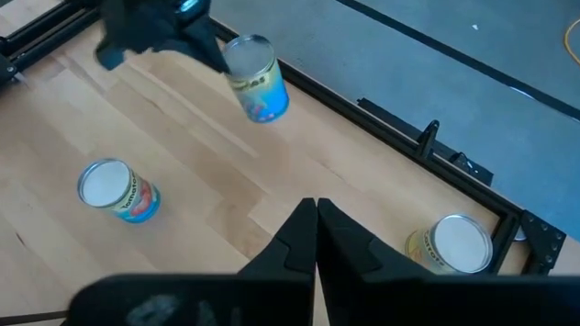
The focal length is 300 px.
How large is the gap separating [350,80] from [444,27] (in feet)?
2.320

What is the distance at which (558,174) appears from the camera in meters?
1.373

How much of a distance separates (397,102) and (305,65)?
0.521 meters

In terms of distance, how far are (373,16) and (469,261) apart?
1749mm

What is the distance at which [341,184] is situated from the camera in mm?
490

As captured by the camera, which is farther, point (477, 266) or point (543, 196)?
point (543, 196)

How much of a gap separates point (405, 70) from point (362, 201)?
1.357 m

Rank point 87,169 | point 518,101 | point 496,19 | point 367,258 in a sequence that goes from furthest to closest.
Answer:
point 496,19 > point 518,101 > point 87,169 > point 367,258

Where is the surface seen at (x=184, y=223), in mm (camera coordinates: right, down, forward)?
(-164, 93, 465)

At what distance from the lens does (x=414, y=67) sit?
1616mm

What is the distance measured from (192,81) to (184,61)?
0.055m

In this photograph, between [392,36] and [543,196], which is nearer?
[543,196]

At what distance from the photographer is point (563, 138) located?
1.447 metres

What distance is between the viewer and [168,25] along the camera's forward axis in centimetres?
28.5

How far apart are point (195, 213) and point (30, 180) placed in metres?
0.286

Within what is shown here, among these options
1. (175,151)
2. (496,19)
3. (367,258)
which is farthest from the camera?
(496,19)

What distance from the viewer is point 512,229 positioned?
439 mm

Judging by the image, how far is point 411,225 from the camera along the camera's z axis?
463 millimetres

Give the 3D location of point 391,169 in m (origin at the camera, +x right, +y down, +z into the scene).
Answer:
(0.168, 0.011, 0.499)

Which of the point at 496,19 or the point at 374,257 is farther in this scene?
the point at 496,19

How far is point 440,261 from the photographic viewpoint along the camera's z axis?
35.7 cm

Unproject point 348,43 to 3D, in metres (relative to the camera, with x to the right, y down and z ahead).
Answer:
(0.327, -0.670, 1.682)

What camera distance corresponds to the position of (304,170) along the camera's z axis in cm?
49.9
